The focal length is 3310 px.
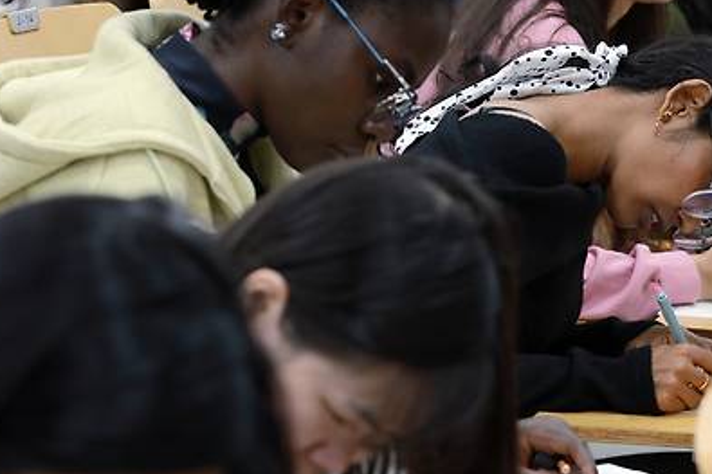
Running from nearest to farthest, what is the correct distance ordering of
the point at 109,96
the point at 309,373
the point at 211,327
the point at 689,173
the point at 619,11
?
the point at 211,327 → the point at 309,373 → the point at 109,96 → the point at 689,173 → the point at 619,11

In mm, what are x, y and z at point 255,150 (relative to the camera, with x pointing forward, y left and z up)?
(3934, 120, 103)

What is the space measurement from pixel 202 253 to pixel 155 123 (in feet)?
5.31

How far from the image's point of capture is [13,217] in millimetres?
1919

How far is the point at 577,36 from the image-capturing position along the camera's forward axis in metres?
5.20

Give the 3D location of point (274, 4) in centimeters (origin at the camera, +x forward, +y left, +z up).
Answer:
(375, 9, 26)

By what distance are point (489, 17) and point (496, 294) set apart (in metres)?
2.82

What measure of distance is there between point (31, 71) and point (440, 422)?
5.39 ft

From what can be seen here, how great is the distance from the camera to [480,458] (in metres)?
2.71

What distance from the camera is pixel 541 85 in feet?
14.4

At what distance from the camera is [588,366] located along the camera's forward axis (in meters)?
4.08

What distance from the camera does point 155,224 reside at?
6.29ft

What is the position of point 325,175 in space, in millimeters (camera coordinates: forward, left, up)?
(2536, 23, 47)

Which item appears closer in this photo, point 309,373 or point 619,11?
point 309,373

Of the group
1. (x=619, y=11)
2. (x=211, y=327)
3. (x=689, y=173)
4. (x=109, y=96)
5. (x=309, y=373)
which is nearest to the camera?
(x=211, y=327)

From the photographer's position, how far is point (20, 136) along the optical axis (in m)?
3.54

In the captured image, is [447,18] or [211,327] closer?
[211,327]

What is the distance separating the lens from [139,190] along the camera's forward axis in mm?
3468

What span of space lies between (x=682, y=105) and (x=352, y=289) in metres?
2.03

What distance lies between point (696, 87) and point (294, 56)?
2.56 ft

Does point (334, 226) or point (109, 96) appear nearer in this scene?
point (334, 226)

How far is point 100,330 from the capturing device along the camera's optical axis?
5.90ft

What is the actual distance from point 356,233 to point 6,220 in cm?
56
